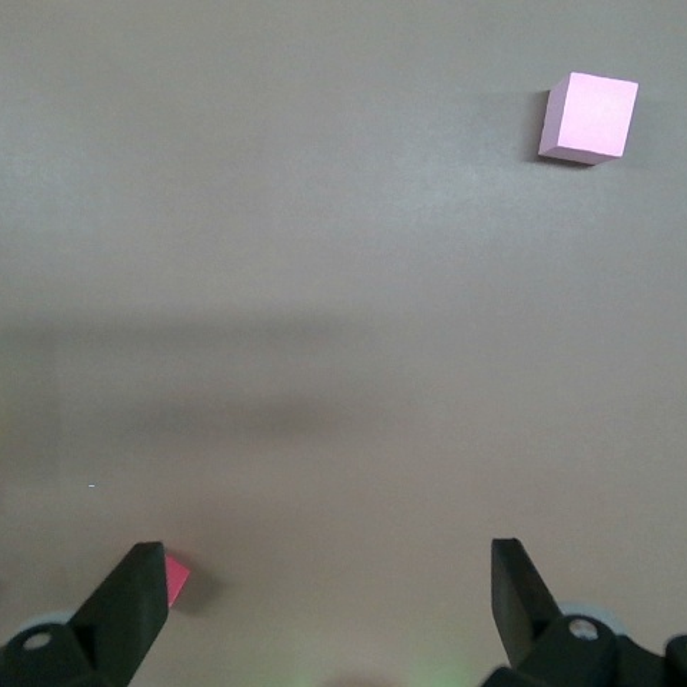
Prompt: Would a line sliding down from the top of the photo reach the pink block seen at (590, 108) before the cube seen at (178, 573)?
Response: yes

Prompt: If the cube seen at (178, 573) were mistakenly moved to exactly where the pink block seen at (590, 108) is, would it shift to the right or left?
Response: right

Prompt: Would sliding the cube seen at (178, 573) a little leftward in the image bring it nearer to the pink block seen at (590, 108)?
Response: no

